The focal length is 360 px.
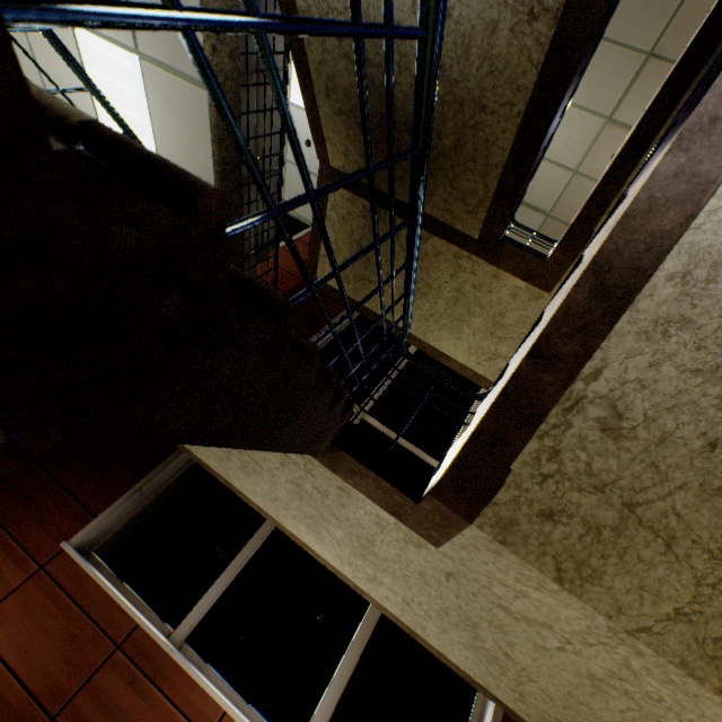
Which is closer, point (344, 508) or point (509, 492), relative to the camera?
point (509, 492)

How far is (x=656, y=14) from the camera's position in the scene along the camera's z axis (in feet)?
19.9

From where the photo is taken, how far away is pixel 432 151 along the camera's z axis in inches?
146

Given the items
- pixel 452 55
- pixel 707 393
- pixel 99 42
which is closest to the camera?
pixel 707 393

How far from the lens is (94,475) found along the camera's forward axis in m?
3.74

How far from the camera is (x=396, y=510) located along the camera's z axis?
2164 mm

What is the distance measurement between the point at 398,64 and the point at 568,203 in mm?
6786

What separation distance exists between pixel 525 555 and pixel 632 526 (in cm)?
48

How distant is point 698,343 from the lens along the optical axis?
56.5 inches

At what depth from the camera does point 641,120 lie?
3.73 meters

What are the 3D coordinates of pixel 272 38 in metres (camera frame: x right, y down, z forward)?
(-0.92, -3.34, 3.75)

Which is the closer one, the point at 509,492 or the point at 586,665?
the point at 509,492

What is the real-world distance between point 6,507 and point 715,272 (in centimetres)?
541

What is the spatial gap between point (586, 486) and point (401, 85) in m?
3.54

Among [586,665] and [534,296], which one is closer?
[586,665]

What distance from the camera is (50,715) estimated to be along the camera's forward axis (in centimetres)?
264

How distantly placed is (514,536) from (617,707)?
1.39 meters

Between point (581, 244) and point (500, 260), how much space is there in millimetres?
866

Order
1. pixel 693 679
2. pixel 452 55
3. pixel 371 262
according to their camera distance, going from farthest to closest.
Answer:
pixel 371 262
pixel 452 55
pixel 693 679

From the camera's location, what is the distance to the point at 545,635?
6.75ft

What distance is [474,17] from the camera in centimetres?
250

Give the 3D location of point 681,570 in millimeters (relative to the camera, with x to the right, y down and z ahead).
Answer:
(1376, 897, 1548)

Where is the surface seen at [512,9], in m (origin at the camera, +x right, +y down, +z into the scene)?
(0.98, -2.27, 2.34)
